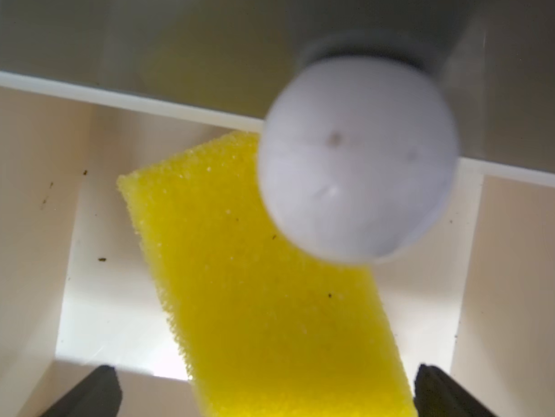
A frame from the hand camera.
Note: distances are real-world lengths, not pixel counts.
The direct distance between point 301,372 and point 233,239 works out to 4.7 cm.
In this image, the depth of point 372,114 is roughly 3.3 cm.
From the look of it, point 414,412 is 10.6 cm from the camera.
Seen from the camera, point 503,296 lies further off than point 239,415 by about 3.0 cm.
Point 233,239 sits 9.8 cm from the camera.
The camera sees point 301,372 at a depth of 10.1 cm.
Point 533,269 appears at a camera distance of 11.8 cm.
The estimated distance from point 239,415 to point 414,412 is 6.0 cm.
